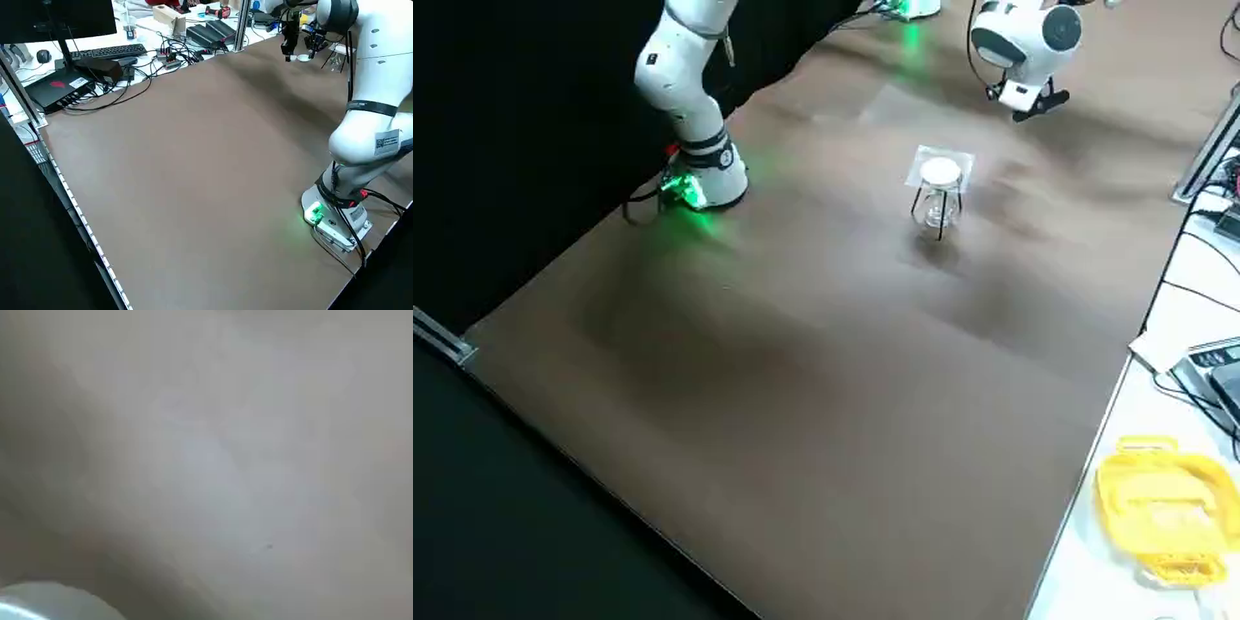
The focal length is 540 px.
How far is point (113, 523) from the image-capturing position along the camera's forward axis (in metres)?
0.319

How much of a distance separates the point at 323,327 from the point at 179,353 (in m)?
0.061

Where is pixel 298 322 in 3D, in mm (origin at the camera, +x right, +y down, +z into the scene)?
(36, -55, 220)

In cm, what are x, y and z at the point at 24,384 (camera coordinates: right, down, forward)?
(-9.0, -3.9, 26.7)

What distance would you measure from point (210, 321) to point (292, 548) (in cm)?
13.6

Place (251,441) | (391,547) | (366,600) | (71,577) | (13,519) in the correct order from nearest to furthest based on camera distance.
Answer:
1. (251,441)
2. (391,547)
3. (366,600)
4. (13,519)
5. (71,577)

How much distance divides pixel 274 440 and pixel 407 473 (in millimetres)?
63

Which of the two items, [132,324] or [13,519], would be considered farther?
[13,519]

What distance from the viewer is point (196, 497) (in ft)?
0.954

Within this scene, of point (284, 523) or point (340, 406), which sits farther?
point (284, 523)

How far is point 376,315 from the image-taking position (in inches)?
8.32

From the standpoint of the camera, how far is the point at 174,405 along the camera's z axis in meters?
0.256

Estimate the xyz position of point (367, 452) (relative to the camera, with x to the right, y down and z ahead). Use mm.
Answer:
(73, -5, 250)

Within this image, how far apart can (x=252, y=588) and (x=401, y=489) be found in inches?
4.55

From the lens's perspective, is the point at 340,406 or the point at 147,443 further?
the point at 147,443

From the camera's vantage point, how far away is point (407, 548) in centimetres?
28.1

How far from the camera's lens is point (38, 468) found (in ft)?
0.992

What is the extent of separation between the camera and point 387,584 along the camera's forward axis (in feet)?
0.990

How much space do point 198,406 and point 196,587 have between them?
0.449ft

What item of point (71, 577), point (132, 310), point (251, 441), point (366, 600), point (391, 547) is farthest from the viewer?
point (71, 577)

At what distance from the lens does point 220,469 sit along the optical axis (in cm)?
27.5

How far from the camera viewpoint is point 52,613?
138 millimetres

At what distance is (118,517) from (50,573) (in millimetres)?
89
